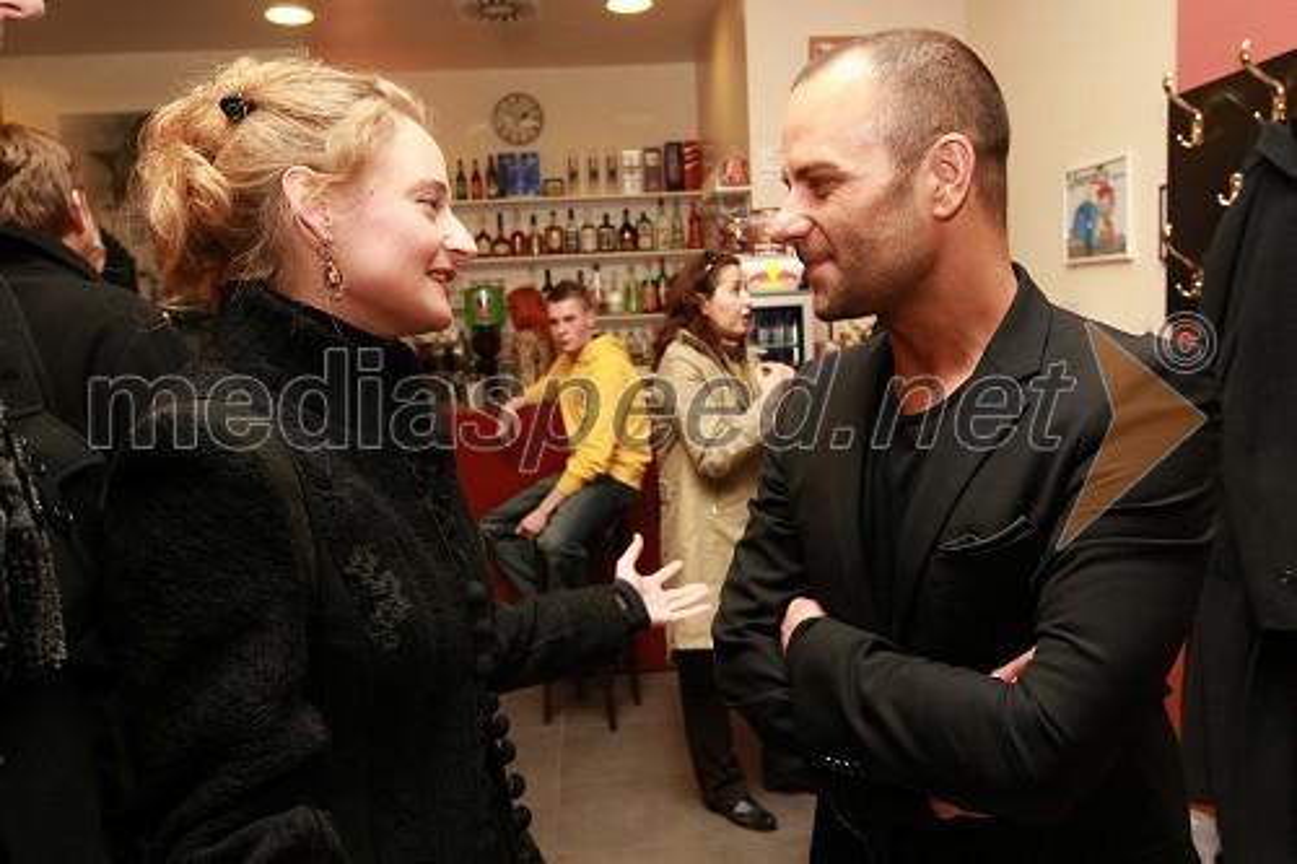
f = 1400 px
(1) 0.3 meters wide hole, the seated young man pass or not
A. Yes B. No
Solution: B.
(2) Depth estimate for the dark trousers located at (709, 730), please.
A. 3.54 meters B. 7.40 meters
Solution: A.
